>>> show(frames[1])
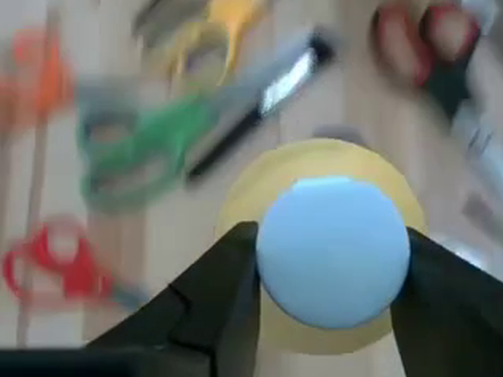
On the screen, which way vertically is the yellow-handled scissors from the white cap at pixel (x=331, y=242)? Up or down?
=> Up
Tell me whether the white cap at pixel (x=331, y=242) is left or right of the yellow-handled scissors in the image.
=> Right
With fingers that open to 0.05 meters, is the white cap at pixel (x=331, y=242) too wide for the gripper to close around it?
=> No
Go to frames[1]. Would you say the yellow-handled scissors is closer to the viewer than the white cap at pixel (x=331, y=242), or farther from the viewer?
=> Farther
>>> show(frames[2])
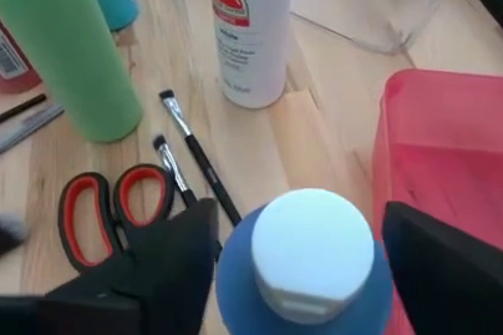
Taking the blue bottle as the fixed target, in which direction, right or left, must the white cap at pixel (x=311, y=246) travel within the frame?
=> Left
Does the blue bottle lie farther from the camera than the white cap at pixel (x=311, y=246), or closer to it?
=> Farther
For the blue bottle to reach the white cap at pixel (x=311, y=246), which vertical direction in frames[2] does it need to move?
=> Down
